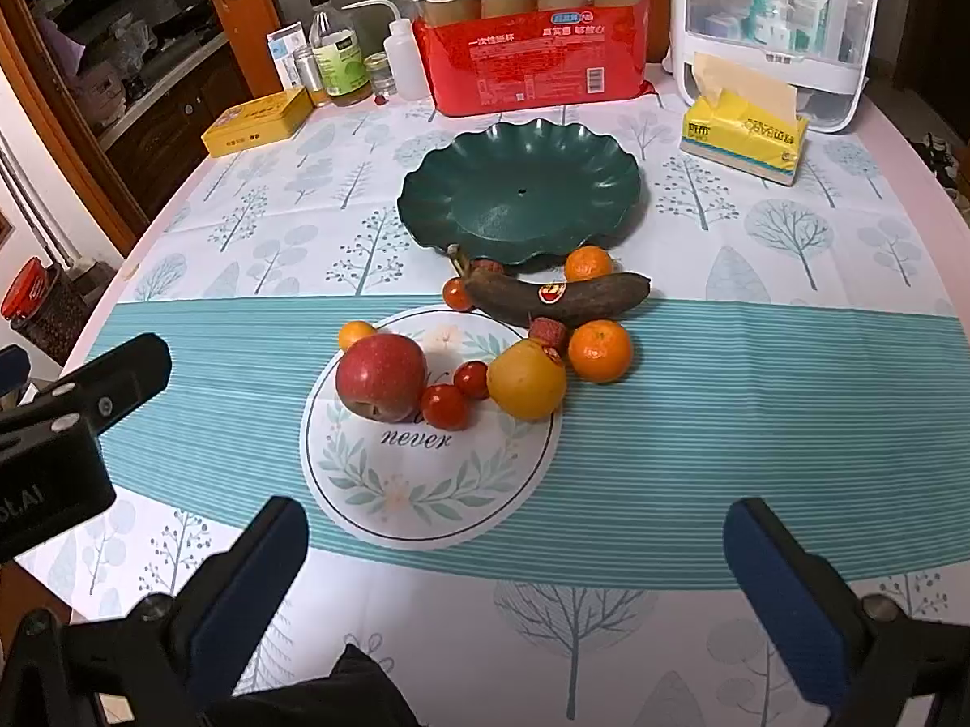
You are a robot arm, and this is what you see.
Operator: Turning the picture a quarter turn counterclockwise, is the dark overripe banana then above or below the red apple?
Robot: above
Operator: If I poke the right side of the red apple, as seen in the image, does it move closer to the dark overripe banana?
Robot: no
